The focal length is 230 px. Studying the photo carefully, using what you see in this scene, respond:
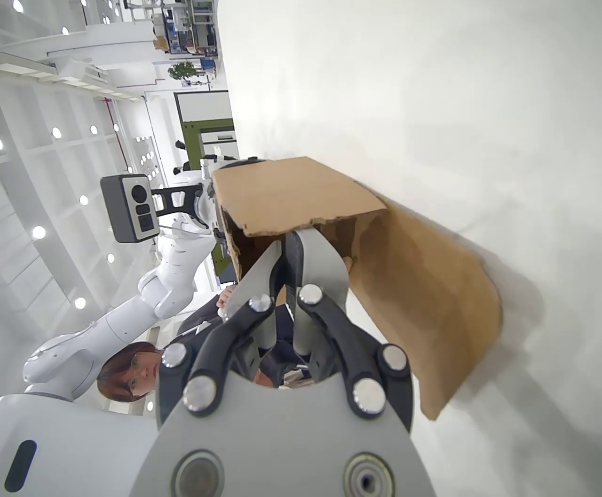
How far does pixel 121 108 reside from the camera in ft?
15.710

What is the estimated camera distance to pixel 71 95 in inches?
149.64

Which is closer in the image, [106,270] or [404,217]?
[404,217]

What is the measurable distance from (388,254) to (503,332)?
0.055 m

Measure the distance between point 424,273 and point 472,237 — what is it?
2.8 centimetres

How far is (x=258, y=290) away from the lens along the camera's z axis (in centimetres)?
9.4

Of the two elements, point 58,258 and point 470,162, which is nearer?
point 470,162

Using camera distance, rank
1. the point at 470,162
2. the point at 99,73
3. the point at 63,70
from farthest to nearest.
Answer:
the point at 99,73, the point at 63,70, the point at 470,162

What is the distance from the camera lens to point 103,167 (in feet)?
14.938

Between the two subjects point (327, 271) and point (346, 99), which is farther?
point (346, 99)

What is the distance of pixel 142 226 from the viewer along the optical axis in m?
0.215

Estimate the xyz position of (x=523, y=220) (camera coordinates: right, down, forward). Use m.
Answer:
(0.057, -0.003, 0.052)

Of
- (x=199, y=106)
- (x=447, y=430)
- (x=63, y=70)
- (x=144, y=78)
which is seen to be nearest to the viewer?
(x=447, y=430)

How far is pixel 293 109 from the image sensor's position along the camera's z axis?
0.193 m

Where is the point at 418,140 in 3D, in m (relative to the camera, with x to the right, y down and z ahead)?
(0.044, -0.034, 0.079)

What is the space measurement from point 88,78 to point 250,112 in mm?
5350

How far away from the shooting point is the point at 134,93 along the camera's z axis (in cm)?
456.2

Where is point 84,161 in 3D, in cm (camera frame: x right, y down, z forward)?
(-413.6, -140.8, 408.5)

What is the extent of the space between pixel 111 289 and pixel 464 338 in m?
5.905

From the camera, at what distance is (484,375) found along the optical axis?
70 mm

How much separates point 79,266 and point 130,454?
4977mm

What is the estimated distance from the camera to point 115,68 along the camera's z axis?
3.608 m

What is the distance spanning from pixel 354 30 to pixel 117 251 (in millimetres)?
6133
